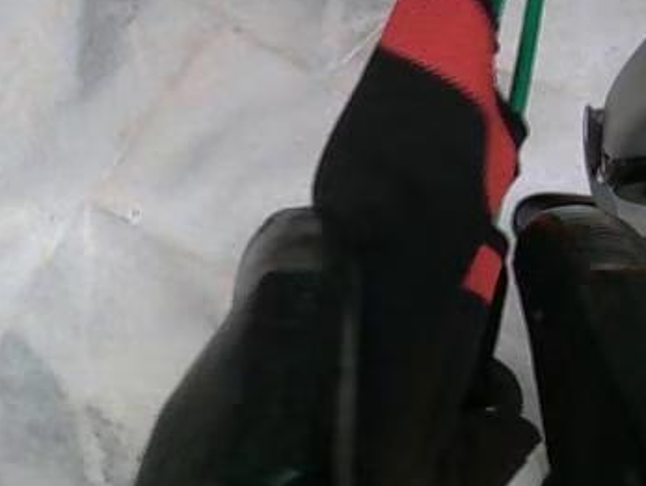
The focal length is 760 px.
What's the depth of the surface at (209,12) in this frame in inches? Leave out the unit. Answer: 37.5
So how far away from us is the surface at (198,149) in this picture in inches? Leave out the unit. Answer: 36.3
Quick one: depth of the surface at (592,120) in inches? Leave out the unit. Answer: 21.6
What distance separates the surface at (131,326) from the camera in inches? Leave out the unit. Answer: 35.4
